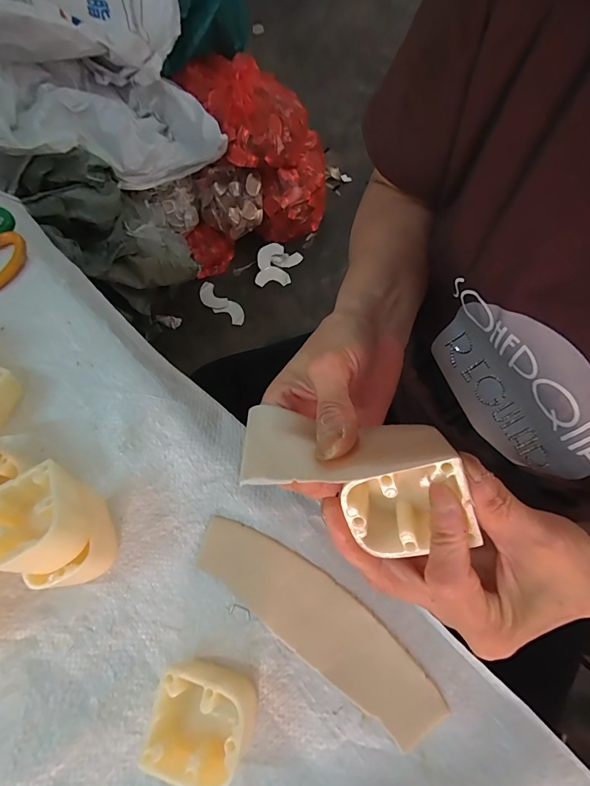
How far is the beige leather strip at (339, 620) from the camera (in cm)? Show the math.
Opposite edges: (210, 519), (437, 725)
Physical span ≈ 20.5 cm
Apparent span = √((437 − 210)² + (725 − 519)²) = 307 px
Focal length ≈ 380 px
Distance from the camera = focal length × physical span / apparent span = 380 × 20.5 / 307 = 25.4 cm
